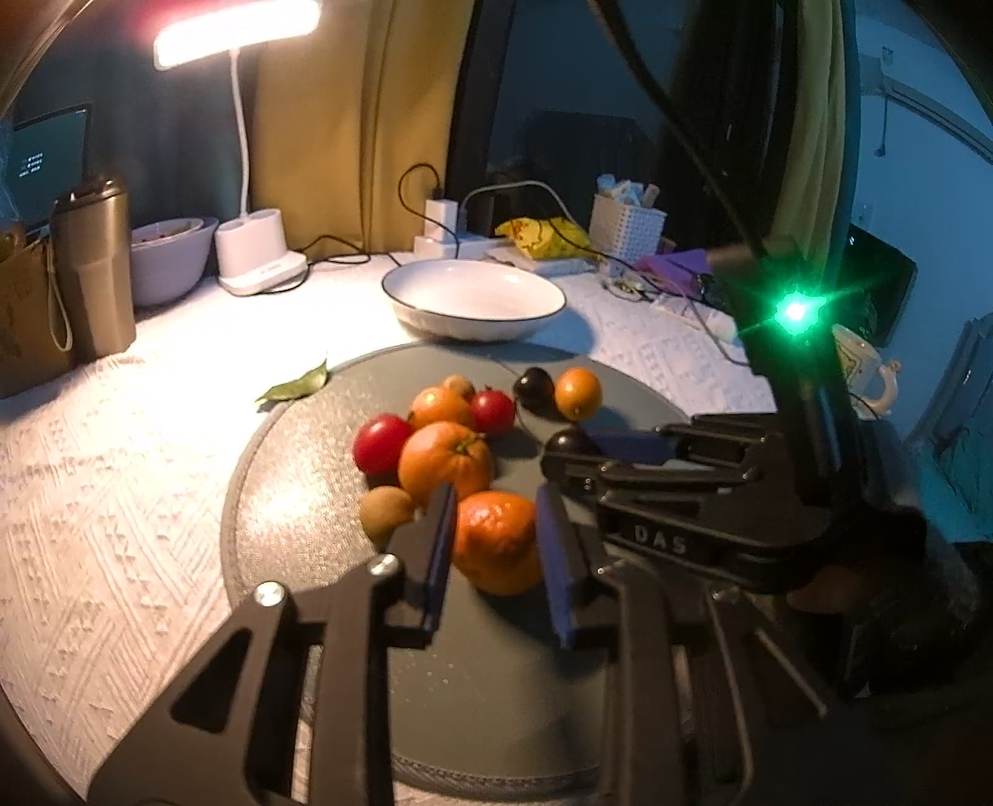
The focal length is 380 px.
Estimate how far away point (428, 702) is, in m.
0.105
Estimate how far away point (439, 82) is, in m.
0.350
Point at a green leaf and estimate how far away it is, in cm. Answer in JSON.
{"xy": [311, 382], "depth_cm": 24.1}
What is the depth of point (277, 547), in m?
0.143
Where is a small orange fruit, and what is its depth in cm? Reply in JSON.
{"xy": [494, 552], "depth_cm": 12.6}
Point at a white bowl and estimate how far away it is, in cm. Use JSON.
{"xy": [467, 301], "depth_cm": 38.1}
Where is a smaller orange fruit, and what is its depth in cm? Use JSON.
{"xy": [577, 390], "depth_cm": 23.6}
